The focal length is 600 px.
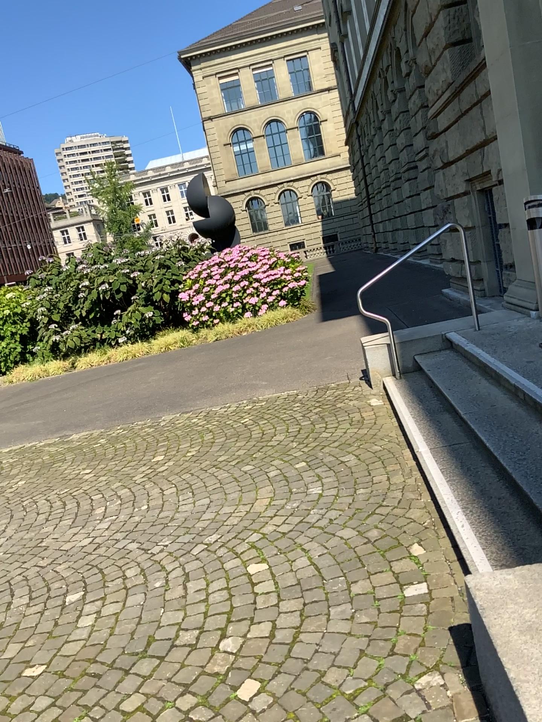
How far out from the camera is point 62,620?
2.85 meters

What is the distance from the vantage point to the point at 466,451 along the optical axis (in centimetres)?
357

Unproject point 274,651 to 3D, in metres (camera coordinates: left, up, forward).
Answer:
(-0.02, -1.15, 2.32)

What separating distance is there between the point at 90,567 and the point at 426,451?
83.1 inches

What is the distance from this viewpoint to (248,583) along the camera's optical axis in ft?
9.34

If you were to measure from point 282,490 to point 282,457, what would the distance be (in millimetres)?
625

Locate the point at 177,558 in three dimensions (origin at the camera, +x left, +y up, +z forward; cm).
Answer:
(49, -110, 322)

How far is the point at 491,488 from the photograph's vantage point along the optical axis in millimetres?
3039

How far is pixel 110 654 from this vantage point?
2521mm

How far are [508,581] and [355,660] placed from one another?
28.2 inches

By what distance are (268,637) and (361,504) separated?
46.2 inches

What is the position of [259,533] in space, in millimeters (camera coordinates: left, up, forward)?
(55, -1002, 3350)

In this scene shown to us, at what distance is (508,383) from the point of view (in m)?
4.00

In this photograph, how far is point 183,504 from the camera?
3.92 m

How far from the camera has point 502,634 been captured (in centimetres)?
154

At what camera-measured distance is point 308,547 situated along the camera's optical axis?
3.08 meters
